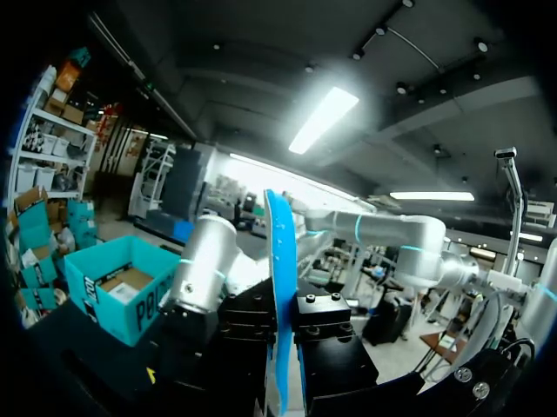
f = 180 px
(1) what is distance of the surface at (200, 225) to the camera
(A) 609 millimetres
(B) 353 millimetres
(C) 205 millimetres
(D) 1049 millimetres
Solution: B
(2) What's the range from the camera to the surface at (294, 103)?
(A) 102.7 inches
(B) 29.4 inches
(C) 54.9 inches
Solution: A
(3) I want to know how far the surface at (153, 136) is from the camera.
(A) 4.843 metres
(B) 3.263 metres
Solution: B
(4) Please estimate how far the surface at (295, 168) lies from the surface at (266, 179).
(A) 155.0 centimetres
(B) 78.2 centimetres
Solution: B
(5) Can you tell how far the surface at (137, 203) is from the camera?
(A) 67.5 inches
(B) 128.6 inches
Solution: B
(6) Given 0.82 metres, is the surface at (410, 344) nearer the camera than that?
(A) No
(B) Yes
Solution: A
